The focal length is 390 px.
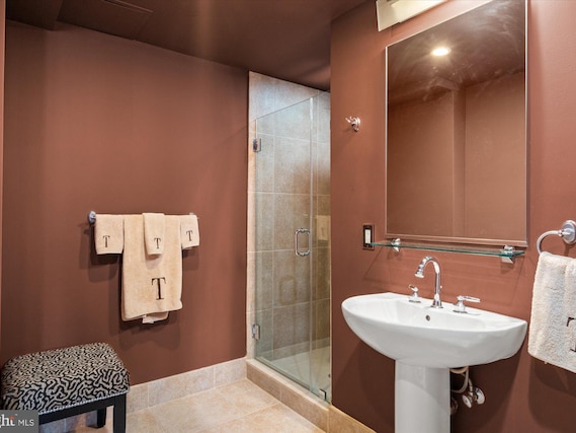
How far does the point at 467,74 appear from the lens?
1645 millimetres

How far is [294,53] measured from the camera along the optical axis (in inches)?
103

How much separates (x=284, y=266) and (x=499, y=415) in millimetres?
1648

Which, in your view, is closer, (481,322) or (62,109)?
(481,322)

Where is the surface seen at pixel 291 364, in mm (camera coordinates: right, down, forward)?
(22, 1032, 2750)

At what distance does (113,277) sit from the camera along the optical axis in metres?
2.42

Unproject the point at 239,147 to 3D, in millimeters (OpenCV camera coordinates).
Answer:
(-362, -515, 2946)

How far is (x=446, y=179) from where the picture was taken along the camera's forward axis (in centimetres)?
171

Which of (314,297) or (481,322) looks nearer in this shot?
(481,322)

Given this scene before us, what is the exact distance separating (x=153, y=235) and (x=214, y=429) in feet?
3.88

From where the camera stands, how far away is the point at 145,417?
2.42 m

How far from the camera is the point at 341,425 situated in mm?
2165

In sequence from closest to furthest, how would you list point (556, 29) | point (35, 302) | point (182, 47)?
point (556, 29) < point (35, 302) < point (182, 47)

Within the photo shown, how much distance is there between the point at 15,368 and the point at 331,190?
1.82 m

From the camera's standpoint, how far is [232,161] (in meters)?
2.91

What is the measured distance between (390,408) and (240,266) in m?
1.47

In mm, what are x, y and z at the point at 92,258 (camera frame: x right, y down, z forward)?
(-1156, 245, 2346)

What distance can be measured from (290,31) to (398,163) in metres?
1.08

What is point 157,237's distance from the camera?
7.98 feet

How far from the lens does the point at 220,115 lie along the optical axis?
285 centimetres

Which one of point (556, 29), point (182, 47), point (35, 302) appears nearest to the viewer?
point (556, 29)

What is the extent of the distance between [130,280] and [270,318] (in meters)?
1.07

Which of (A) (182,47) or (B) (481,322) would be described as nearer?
(B) (481,322)
